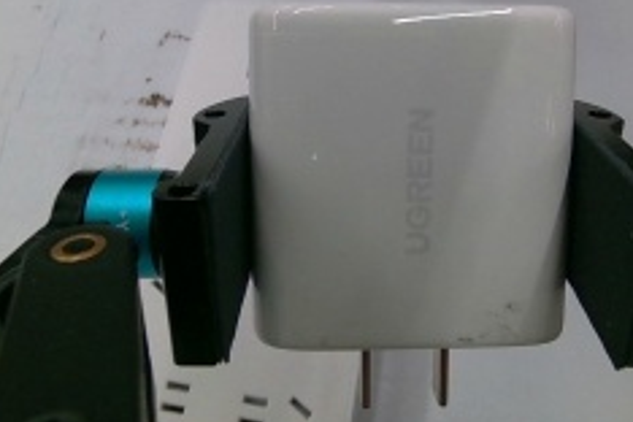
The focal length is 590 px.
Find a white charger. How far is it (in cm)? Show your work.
Location: (409, 98)
Endpoints: (411, 6), (411, 347)
Span in the image = 347 - 6 = 341 px
Physical span: about 5.4 cm
Depth = focal length * physical span / span in the image = 590 * 5.4 / 341 = 9.3 cm
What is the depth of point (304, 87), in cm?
9.0
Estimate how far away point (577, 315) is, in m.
0.214
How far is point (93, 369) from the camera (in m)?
0.053
